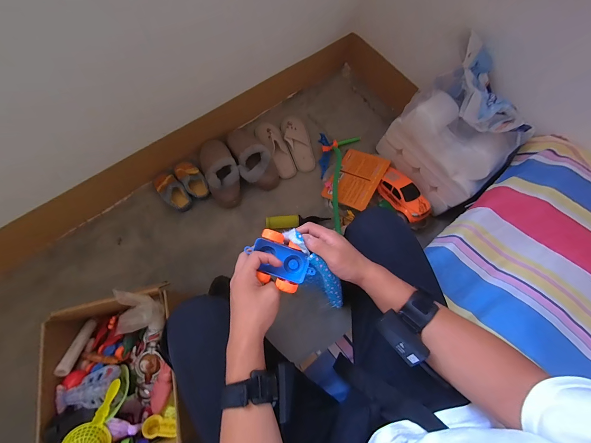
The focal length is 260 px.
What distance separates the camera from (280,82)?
3.574ft

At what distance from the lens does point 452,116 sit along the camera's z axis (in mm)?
837

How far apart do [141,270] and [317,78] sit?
1.12 meters

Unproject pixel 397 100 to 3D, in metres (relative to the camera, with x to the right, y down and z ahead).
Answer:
(0.441, -0.522, 1.128)

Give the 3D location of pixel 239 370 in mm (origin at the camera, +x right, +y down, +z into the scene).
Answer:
(-69, 186, 324)

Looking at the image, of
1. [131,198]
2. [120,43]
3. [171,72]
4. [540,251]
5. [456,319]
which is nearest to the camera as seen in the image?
[456,319]

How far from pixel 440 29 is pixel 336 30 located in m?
0.37

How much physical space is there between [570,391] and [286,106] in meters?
1.15

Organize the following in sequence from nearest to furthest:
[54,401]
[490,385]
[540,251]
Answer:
1. [490,385]
2. [54,401]
3. [540,251]

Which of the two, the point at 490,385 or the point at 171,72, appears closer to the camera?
the point at 490,385

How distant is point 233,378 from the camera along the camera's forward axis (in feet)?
1.06

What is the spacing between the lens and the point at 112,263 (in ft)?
2.83

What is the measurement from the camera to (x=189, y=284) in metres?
0.84

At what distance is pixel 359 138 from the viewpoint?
1100 mm

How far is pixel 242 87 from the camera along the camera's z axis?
875mm

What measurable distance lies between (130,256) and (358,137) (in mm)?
975

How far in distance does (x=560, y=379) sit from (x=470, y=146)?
0.71 m

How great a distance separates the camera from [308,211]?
972 mm

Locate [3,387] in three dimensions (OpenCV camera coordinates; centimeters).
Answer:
(-83.7, 47.6, 74.8)

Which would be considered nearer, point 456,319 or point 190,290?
point 456,319

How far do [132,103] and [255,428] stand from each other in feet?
2.90

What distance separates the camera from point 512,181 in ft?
2.36
